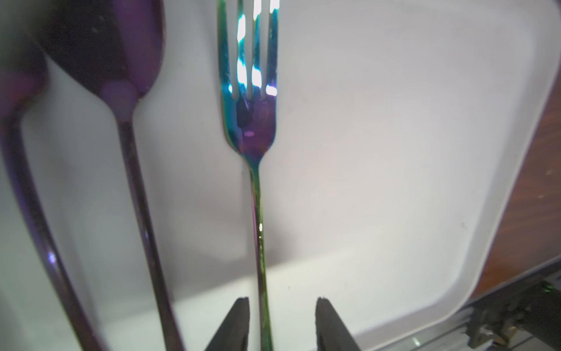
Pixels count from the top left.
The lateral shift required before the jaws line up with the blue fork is 1.4 cm to the left.
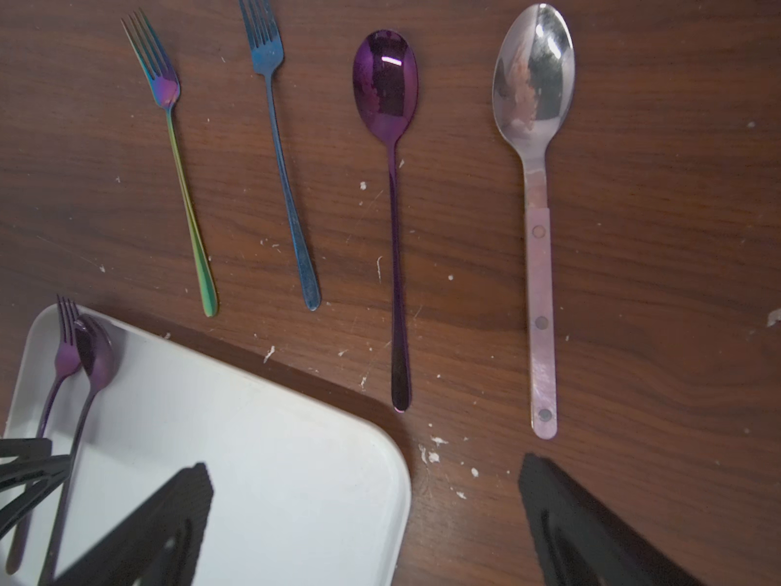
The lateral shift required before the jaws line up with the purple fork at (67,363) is 22.5 cm to the left.
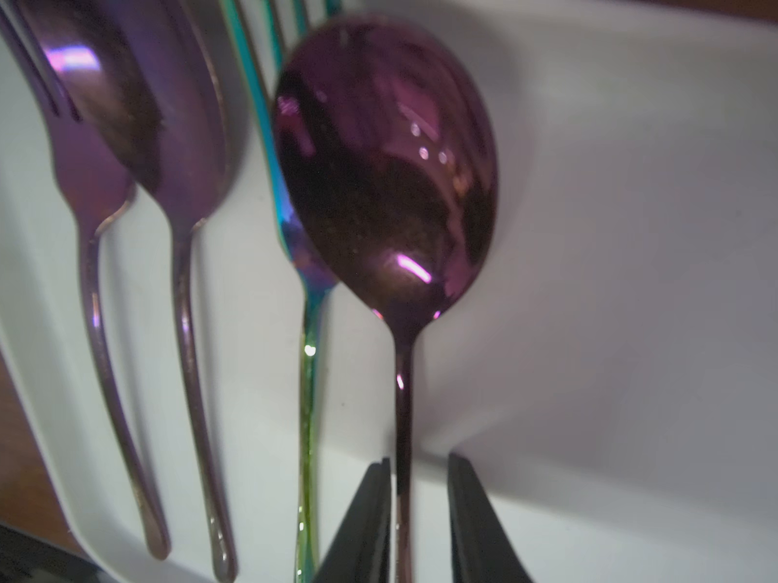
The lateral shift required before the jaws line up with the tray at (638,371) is 5.0 cm to the right.
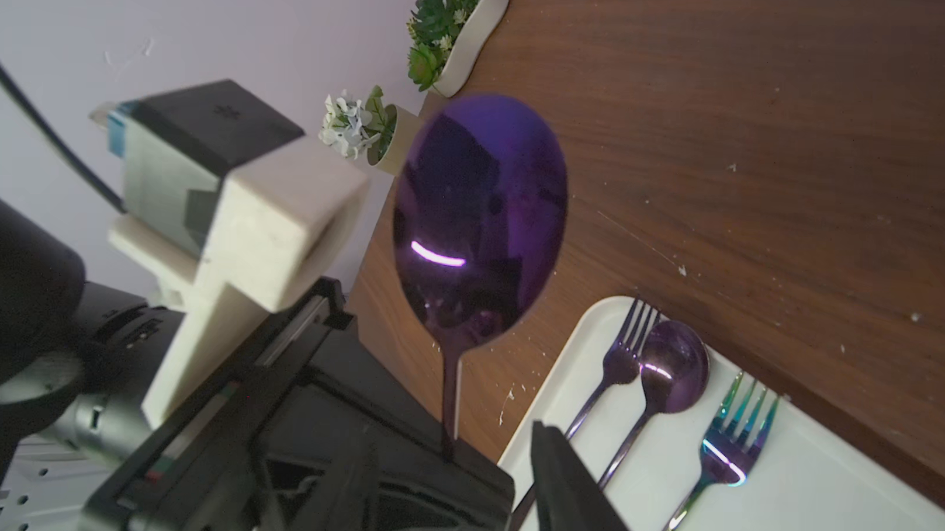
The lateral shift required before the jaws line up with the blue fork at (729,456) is 15.1 cm to the right.
